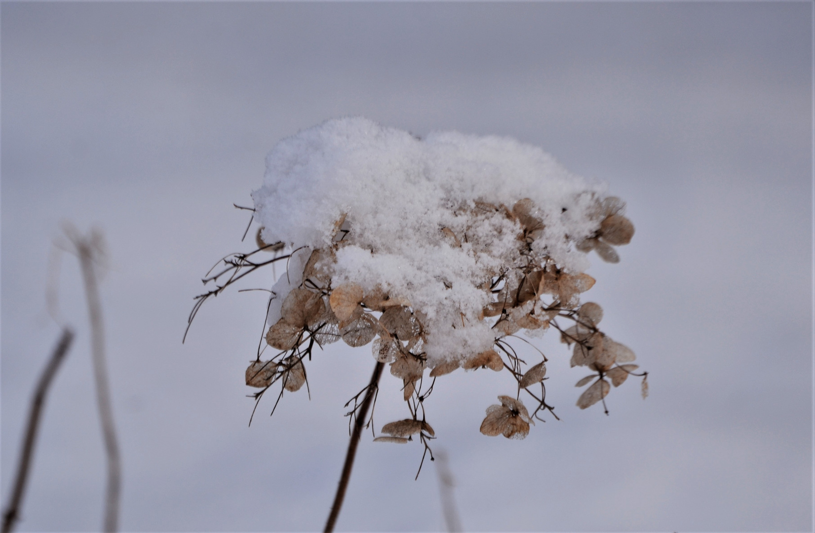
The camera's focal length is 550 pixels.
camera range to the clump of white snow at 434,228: 23.2 cm
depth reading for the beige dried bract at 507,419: 23.0 cm
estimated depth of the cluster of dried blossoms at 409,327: 21.8 cm
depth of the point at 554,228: 23.5 cm
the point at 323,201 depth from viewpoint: 22.3 cm
